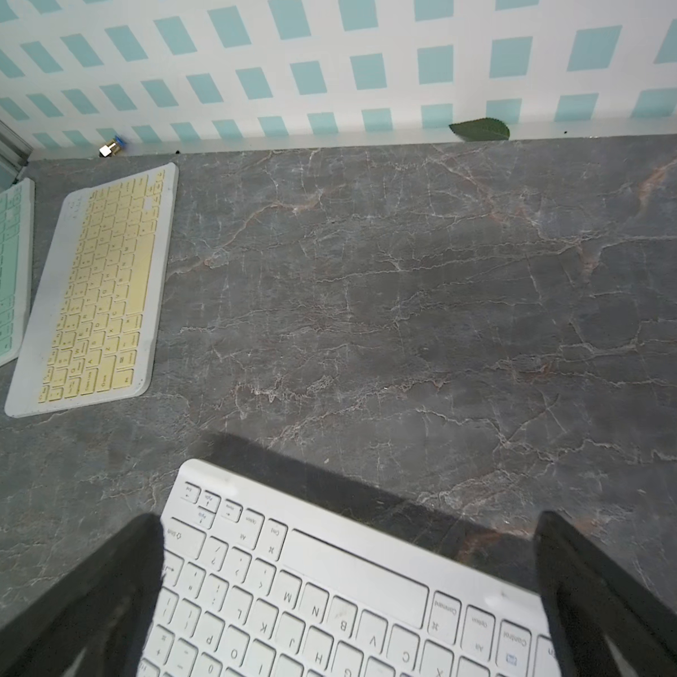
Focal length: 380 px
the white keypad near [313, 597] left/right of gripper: Left.
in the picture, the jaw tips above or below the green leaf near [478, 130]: Below.
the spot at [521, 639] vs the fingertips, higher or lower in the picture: Lower.
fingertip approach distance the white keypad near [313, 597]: 6.1 centimetres.
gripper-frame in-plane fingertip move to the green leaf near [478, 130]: Right: 12.3 centimetres and up: 8.4 centimetres.
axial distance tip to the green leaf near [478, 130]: 34.8 centimetres.
